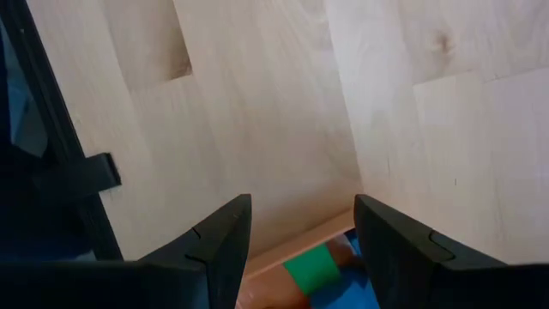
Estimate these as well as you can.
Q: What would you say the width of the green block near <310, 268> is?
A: Edge to edge, the green block near <310, 268> spans 29 millimetres.
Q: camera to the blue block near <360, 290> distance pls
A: Measured from the camera, the blue block near <360, 290> is 171 millimetres away.
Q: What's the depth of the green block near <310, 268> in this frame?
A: Judging by eye, the green block near <310, 268> is 182 millimetres from the camera.
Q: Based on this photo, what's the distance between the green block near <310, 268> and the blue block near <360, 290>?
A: The actual distance between the green block near <310, 268> and the blue block near <360, 290> is close to 33 millimetres.
